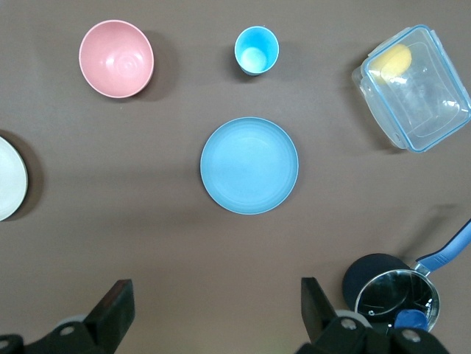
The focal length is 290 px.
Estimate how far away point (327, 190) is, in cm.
60.6
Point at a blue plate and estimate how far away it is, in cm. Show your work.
Pixel: (249, 166)
Edges: (200, 165), (298, 165)
Span in the image = 298 - 200 = 98 px
Actual span: about 20.1 cm
Depth = focal length * actual span / span in the image = 290 * 20.1 / 98 = 59.5 cm
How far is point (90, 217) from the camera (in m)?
0.612
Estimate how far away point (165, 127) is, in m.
0.582
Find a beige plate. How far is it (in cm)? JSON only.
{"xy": [9, 178], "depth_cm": 57.9}
